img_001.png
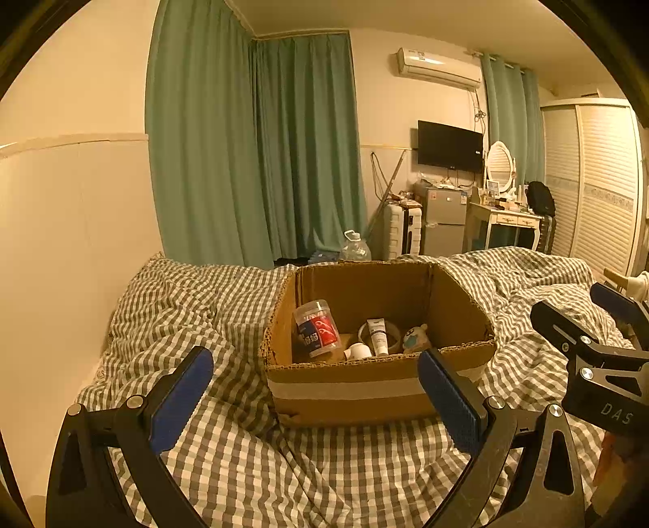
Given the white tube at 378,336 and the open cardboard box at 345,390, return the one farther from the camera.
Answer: The white tube.
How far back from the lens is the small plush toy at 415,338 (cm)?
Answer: 38.7 cm.
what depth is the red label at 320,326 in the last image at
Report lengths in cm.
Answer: 39.7 cm.
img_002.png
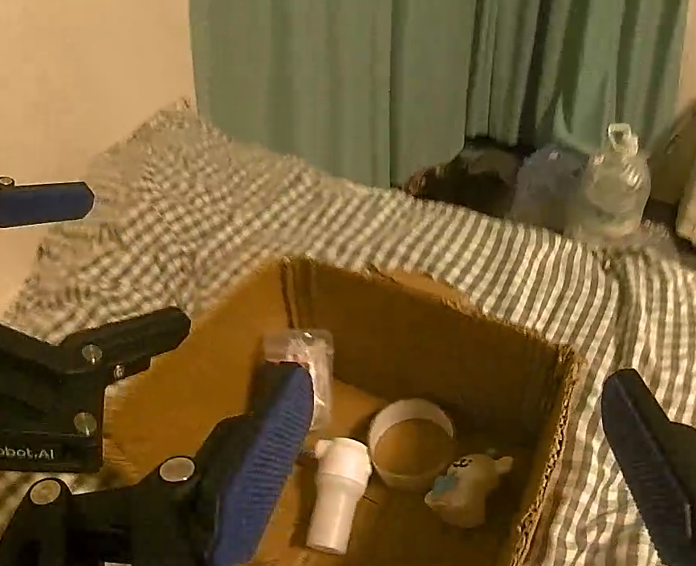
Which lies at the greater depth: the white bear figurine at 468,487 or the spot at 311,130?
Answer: The spot at 311,130.
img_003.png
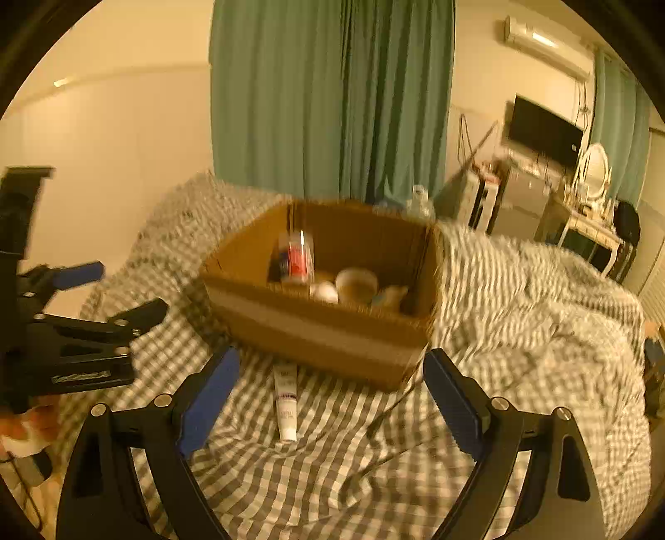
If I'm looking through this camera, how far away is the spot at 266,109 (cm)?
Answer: 109.7 cm.
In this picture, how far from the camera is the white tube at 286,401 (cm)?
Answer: 29.2 cm.
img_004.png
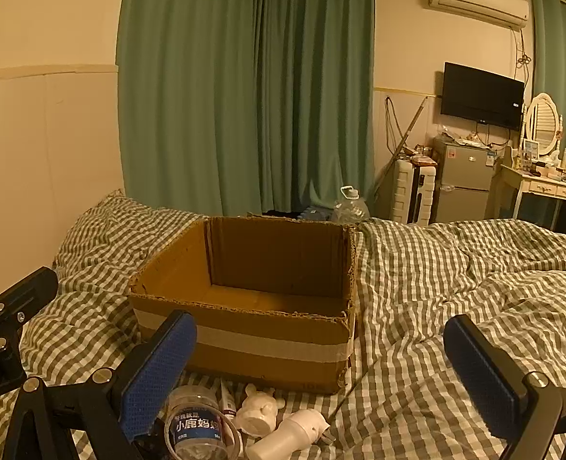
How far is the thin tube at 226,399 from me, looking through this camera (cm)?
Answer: 33.0 cm.
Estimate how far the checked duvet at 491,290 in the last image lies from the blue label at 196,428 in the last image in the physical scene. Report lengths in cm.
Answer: 54.1 cm.
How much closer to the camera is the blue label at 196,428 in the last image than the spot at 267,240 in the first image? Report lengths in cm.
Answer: 203.2 cm.
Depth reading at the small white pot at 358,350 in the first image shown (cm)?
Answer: 38.3 cm.
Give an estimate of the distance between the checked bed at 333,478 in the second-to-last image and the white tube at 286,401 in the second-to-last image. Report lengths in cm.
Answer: 12.3 cm.
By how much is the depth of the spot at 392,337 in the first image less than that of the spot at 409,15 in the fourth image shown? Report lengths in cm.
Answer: 131.7 cm.
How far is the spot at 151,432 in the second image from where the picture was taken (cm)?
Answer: 34.8 cm.
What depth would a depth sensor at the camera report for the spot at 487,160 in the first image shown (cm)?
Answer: 183.7 cm.
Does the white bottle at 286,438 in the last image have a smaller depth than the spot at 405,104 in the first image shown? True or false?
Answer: True.
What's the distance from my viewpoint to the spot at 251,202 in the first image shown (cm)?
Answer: 192.8 cm.
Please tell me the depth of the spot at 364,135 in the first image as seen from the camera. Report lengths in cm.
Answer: 200.5 cm.
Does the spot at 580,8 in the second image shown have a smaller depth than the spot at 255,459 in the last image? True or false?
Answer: False.
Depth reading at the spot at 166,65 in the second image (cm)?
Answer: 84.2 cm.
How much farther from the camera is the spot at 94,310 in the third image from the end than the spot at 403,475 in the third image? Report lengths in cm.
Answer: 29.4 cm.
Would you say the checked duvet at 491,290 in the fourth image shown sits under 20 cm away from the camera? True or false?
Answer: False.
